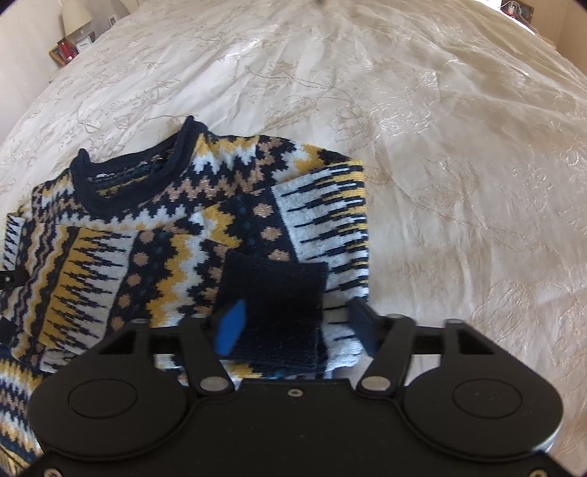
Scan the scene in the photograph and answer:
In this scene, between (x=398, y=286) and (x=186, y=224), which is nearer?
(x=398, y=286)

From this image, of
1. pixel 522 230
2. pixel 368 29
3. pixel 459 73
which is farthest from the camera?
pixel 368 29

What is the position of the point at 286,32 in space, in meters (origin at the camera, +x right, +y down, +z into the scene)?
(-0.019, -0.357, 0.373)

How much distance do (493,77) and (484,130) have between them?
14.2 centimetres

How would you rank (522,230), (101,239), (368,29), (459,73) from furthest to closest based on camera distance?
(368,29) → (459,73) → (101,239) → (522,230)

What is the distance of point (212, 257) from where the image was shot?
171 millimetres

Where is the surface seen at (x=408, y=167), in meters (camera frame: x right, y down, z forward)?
(0.081, -0.054, 0.186)

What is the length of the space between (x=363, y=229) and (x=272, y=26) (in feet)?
1.536

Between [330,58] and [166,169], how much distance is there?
251 millimetres

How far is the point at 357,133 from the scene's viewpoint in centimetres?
21.2

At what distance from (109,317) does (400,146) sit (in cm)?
25.1

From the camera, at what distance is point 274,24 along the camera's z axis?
409 mm

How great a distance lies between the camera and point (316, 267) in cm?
16.4

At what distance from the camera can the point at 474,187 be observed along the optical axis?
0.163m

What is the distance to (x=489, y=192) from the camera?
156 mm

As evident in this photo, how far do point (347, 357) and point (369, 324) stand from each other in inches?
1.83

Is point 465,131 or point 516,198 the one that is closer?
point 516,198

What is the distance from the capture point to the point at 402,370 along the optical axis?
61 millimetres

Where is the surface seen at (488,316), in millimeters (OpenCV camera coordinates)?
(116, 46, 133)

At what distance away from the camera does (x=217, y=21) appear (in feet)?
1.505

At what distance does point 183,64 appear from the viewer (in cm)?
34.9

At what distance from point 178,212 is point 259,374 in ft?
0.446

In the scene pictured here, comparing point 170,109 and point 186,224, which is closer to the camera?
point 186,224
